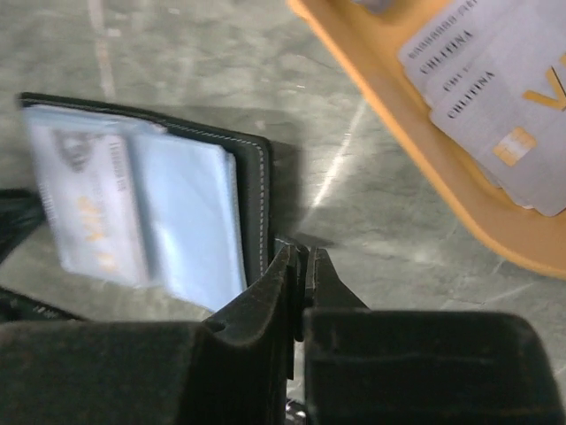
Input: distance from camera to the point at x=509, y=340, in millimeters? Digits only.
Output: 31
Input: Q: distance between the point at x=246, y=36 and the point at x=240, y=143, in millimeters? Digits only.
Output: 43
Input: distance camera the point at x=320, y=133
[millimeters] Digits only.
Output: 156
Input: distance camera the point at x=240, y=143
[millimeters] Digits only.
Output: 166
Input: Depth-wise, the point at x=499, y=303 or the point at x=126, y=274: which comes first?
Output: point at x=499, y=303
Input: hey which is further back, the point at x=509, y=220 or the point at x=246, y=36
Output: point at x=246, y=36
